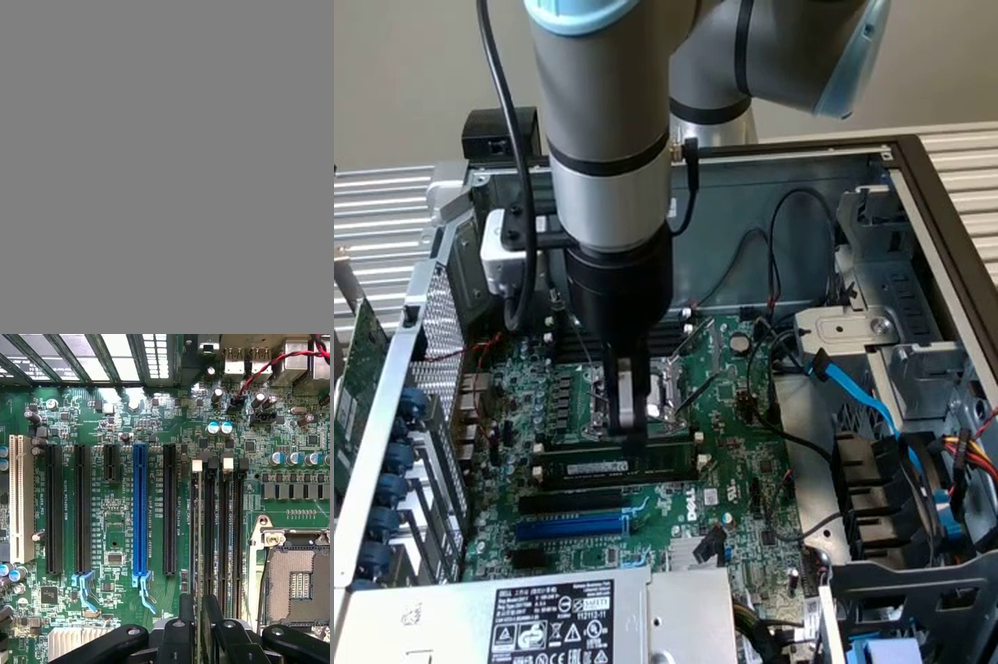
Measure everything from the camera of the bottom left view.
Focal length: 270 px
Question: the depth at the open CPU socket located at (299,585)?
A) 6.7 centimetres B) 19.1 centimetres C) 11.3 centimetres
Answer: B

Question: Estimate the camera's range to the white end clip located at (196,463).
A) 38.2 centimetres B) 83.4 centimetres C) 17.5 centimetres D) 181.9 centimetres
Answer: C

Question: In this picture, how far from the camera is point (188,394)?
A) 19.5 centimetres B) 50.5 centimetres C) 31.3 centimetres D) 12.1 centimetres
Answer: A

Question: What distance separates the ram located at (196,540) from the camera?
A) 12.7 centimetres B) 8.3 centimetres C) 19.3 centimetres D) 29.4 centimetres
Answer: C

